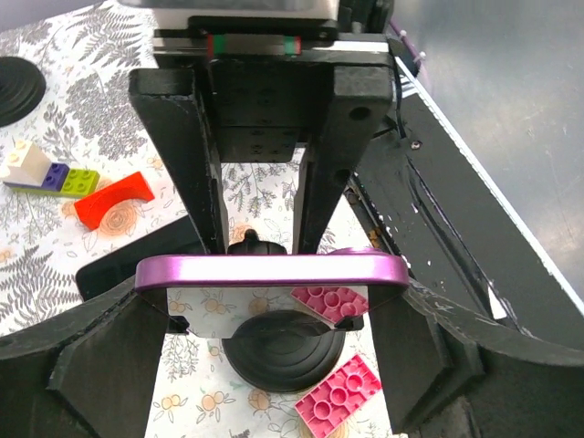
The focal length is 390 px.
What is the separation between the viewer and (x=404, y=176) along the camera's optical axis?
16.76 inches

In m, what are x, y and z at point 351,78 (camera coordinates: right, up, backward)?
(0.019, 0.045, -0.127)

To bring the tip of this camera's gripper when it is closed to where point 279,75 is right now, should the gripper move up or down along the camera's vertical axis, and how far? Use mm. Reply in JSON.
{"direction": "up", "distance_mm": 69}

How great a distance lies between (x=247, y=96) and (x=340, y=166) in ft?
0.147

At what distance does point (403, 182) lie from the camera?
1.388 feet

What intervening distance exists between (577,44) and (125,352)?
625mm

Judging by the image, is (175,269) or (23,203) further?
(23,203)

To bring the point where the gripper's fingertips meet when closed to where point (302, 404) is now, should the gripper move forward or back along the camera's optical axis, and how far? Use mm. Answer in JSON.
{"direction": "forward", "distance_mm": 146}

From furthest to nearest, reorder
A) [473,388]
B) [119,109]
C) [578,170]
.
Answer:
[119,109]
[578,170]
[473,388]

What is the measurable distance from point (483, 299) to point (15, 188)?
0.509 m

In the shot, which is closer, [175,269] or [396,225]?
[175,269]

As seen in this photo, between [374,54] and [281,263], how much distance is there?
7.8 centimetres

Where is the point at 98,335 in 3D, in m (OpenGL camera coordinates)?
(-0.043, -0.026, -0.085)

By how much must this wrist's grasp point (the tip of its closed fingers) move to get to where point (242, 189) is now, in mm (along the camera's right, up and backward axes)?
(-48, 52, -278)

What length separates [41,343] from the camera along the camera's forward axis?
0.237 feet

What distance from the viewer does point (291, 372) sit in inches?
12.38

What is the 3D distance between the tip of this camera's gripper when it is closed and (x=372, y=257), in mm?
53

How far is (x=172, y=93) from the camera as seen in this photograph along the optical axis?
4.79 inches

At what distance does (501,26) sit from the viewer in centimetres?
52.0

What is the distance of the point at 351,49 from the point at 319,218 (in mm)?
72

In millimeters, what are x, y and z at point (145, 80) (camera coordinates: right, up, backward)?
(-46, 43, -121)

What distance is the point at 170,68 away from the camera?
0.123 m

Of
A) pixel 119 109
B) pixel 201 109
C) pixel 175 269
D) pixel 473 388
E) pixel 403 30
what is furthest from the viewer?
pixel 403 30

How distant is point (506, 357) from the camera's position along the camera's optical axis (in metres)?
0.065

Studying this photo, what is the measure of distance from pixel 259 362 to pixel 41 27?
0.570 metres

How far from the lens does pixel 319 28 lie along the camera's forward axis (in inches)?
5.05

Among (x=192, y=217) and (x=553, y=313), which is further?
(x=553, y=313)
